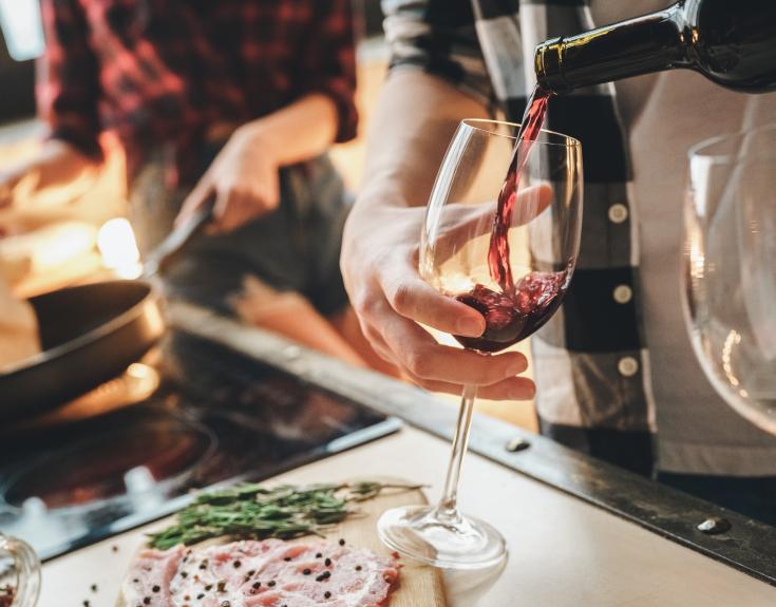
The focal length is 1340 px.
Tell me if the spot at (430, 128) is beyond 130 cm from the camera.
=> No
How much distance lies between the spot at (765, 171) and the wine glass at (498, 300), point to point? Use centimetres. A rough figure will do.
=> Best guess: 15 cm.
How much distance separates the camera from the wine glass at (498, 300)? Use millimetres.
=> 633 mm.
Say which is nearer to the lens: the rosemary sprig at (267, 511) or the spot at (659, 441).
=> The closer one is the rosemary sprig at (267, 511).
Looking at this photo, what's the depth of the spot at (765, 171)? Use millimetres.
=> Its depth is about 542 mm.
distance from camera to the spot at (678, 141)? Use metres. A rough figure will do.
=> Roughly 0.75 m.
